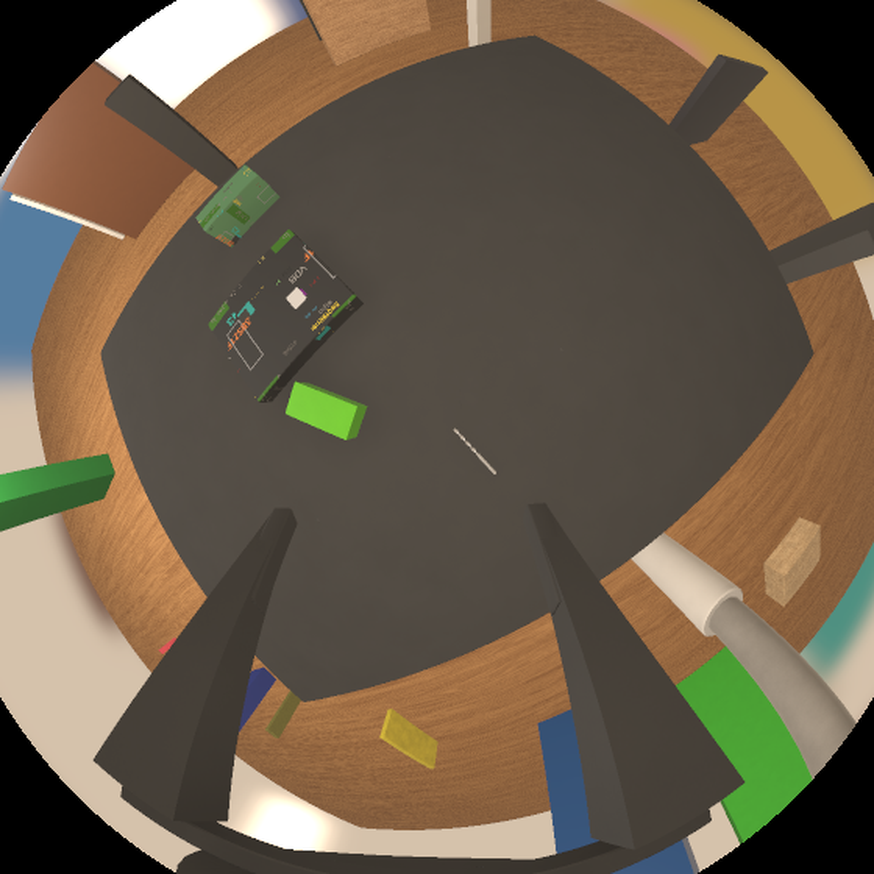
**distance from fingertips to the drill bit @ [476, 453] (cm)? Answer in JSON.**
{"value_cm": 21.4}

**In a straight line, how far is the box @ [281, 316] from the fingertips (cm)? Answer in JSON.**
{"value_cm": 29.0}

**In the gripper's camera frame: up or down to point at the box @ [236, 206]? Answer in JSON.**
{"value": "up"}

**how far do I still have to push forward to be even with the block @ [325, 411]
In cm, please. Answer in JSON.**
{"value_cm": 19.3}

